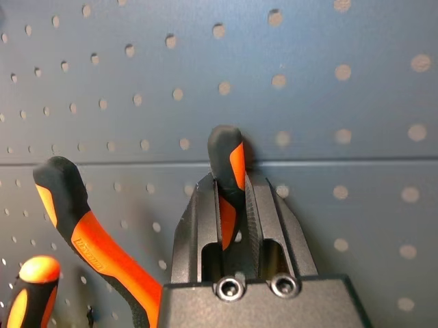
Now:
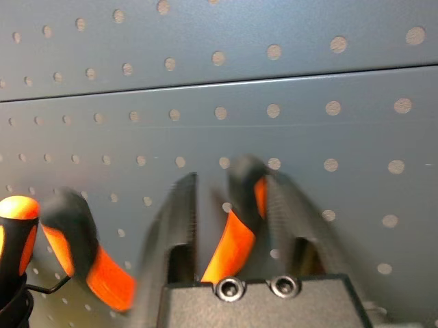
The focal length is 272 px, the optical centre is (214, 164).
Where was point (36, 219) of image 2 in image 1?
[56, 281]
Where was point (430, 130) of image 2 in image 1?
out of view
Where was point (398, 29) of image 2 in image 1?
[400, 126]
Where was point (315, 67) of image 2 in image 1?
[322, 155]
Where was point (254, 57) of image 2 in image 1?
[263, 142]
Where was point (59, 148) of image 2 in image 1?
hidden
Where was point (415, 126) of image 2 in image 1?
[423, 214]
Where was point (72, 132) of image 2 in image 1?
[91, 197]
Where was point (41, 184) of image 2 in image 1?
[61, 241]
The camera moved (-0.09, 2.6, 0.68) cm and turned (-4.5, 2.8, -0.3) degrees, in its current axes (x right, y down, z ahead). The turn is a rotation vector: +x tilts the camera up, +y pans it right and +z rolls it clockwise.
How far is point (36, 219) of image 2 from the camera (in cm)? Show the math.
Same point in image 1: (56, 281)
Lens distortion: small
With the camera's turn undone = (56, 281) rotated by (4.5, -2.8, 0.3) degrees = (42, 259)
Parallax in y = 259 − 219 = 40 px
Pixels from centre = 259 − 164 = 95 px
Depth = (focal length × move down − pixels from centre × move ahead) / parallax = (272 × 2.6 − 95 × 0.68) / 40 = (707.2 − 64.6) / 40 = 642.6 / 40 = 16.1 cm
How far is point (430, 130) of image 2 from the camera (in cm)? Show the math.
Same point in image 1: out of view, so can't triangulate
Depth by eye ≈ 10.0 cm
